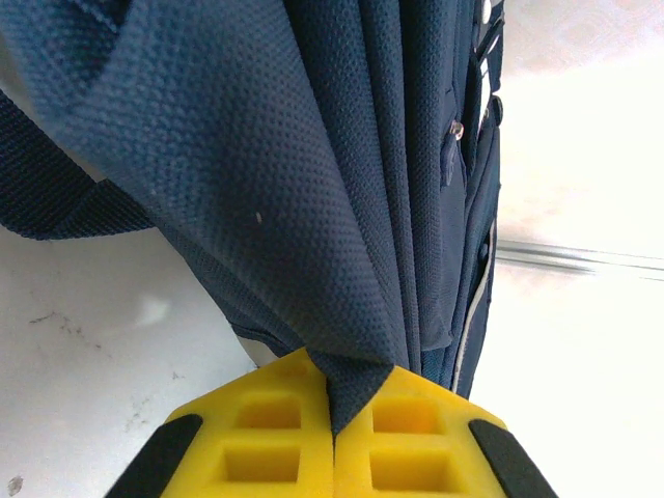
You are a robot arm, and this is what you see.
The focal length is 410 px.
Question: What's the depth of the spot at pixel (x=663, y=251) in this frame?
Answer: 60.6cm

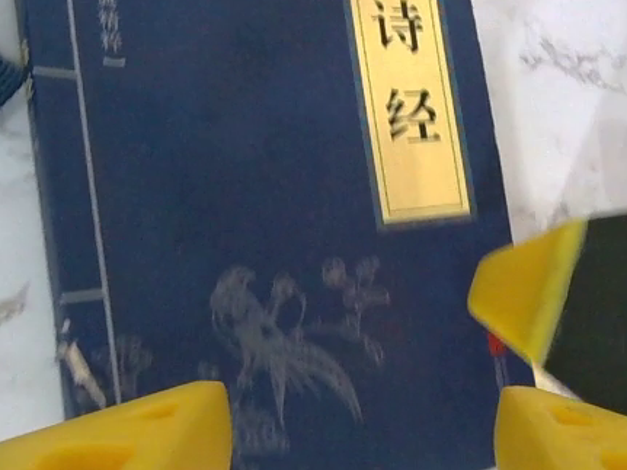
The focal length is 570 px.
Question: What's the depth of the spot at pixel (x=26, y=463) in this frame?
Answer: 6.8cm

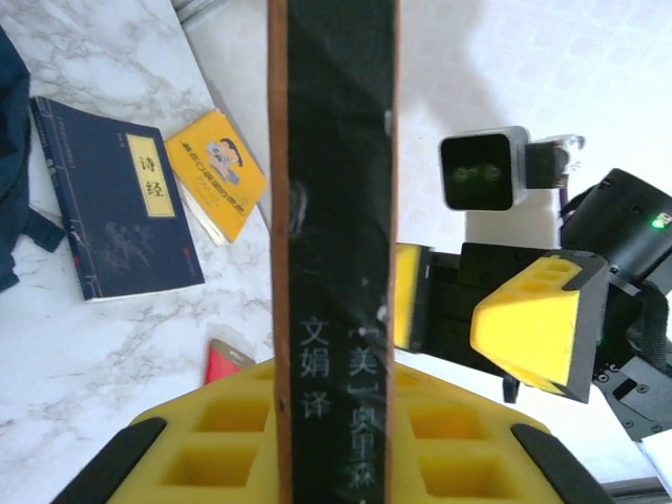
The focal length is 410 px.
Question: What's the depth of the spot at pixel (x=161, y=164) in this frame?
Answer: 44.8cm

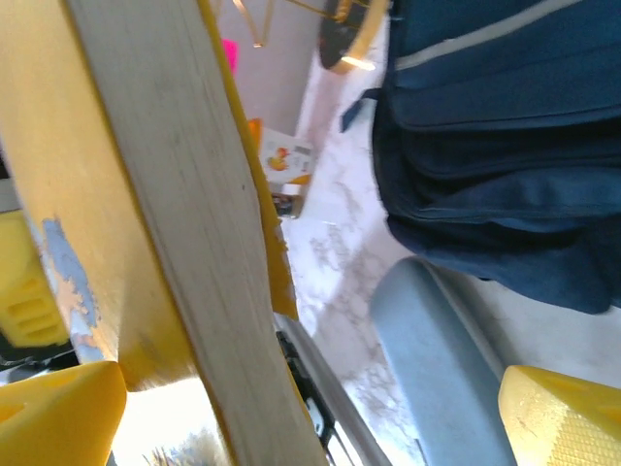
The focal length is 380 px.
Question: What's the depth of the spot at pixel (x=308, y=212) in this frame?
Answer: 57.7cm

